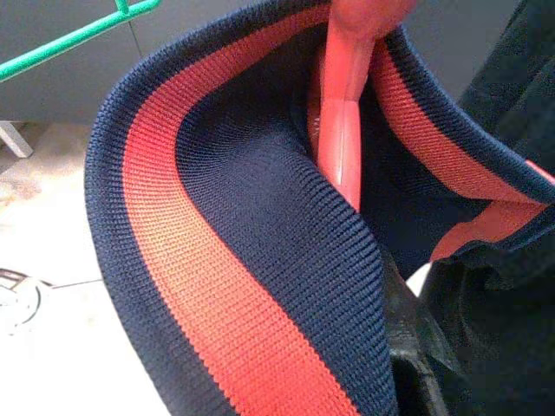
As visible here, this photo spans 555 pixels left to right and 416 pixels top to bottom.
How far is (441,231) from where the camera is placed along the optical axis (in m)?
0.105

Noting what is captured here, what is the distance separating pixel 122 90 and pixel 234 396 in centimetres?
5.6

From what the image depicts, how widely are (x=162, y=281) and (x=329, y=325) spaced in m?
0.030

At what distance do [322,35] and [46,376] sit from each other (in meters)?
0.865

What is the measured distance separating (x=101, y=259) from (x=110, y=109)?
28mm

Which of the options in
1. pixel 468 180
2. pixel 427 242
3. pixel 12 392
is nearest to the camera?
pixel 468 180

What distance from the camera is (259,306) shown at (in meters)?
0.061

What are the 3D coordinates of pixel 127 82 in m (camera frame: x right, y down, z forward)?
(-0.028, -0.023, 0.064)

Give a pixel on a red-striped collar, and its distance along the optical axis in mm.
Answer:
(182, 259), 66 mm

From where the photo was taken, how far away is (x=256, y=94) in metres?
0.081

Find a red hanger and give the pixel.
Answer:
(342,131)

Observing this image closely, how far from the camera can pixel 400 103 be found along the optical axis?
0.071 metres

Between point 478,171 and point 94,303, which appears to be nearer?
point 478,171

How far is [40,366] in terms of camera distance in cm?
70.7

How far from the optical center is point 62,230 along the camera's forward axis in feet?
3.070

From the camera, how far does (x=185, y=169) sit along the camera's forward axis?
3.04 inches

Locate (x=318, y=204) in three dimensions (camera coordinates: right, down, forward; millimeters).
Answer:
(7, -1, 69)

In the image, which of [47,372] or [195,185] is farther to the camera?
[47,372]

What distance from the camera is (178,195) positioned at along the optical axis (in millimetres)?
74
